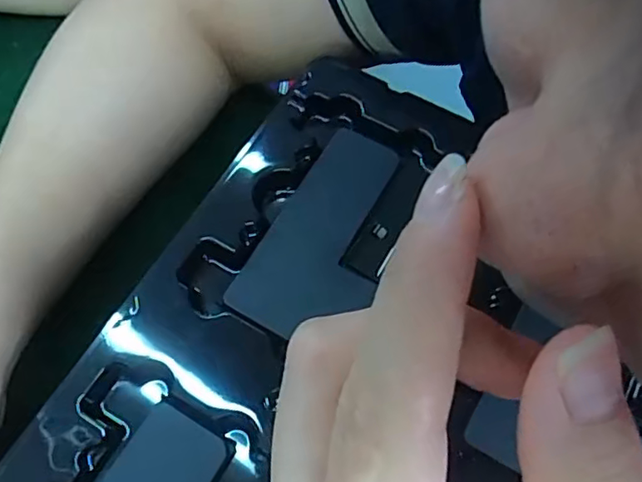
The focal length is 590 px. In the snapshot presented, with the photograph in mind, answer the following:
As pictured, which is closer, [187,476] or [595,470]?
[595,470]

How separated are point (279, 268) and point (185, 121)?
100mm

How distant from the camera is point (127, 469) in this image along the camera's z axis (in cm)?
20.1

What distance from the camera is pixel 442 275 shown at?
0.287ft

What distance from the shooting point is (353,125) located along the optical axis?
26.0cm

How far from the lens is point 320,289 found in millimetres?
229

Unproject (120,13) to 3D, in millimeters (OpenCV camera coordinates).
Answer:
(-91, -103, 266)

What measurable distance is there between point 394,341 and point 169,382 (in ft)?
0.480

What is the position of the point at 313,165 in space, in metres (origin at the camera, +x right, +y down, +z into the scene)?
(-0.003, -0.032, 0.252)

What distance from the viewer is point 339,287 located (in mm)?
229

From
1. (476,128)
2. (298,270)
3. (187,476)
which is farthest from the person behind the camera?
(476,128)

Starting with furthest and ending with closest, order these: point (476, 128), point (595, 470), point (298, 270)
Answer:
1. point (476, 128)
2. point (298, 270)
3. point (595, 470)

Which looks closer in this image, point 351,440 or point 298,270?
point 351,440

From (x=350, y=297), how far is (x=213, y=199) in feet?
0.224

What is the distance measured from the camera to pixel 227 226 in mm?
232

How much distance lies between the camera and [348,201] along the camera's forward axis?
0.811 feet

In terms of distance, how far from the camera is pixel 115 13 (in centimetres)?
26.7

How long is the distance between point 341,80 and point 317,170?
1.76 inches

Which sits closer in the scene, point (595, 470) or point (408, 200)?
point (595, 470)

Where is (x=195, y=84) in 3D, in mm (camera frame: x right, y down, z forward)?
(-60, -75, 279)

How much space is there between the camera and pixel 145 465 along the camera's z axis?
0.661 feet

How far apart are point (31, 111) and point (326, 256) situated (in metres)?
0.148

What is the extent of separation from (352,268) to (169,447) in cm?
9.4
